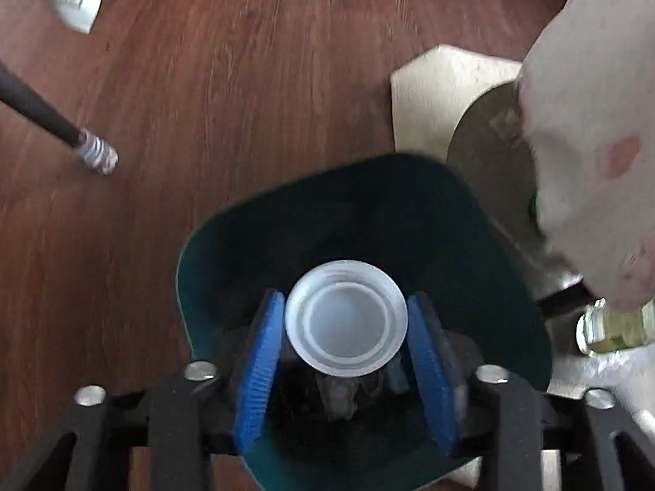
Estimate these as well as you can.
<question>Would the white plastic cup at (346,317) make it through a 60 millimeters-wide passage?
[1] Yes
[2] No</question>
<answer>1</answer>
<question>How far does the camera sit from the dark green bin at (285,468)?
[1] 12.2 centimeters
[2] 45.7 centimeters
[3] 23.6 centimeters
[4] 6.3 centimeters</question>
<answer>3</answer>
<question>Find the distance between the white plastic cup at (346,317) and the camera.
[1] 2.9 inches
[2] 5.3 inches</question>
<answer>2</answer>
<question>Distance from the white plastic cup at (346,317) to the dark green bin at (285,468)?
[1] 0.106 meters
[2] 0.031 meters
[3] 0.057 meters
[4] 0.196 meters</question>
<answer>4</answer>
